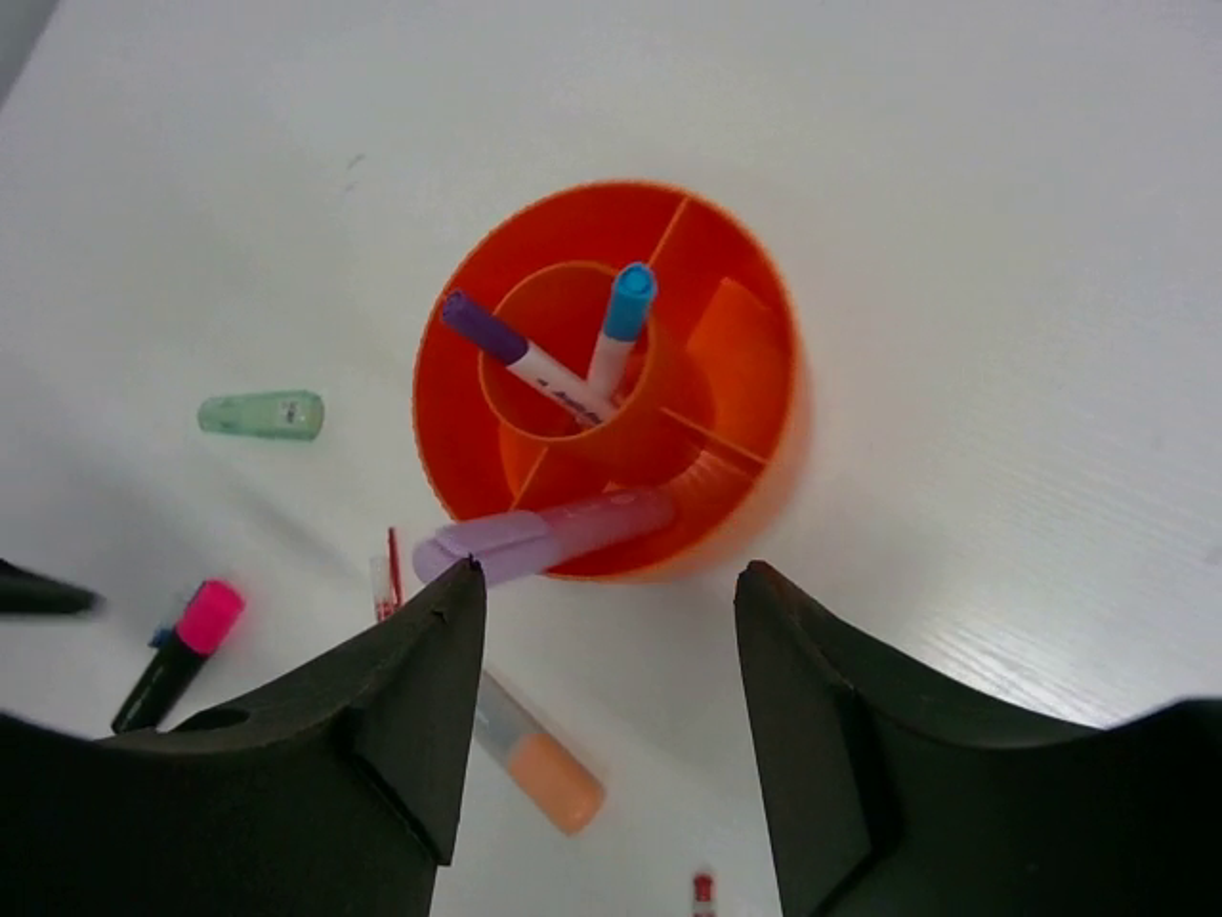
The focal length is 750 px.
> If the green marker at pixel (273,415) drifted to the right in the image, would it gain clearance from the blue cap at pixel (634,291)?
No.
> With view-space z negative in front of the camera, would the orange marker at pixel (541,765) or the blue cap at pixel (634,291) have a z of greater magnitude? Answer the orange marker at pixel (541,765) or the blue cap at pixel (634,291).
The orange marker.
> Sliding the orange marker at pixel (541,765) straight sideways in the image until it meets the green marker at pixel (273,415), which direction would it travel: left or right?
Left.
> Which is nearer the left edge of the frame, the blue cap at pixel (634,291) or the red cap at pixel (218,602)?
The red cap.
> In standard pixel coordinates, does the orange marker at pixel (541,765) have a smaller x-coordinate than the red cap at pixel (218,602)?
No.
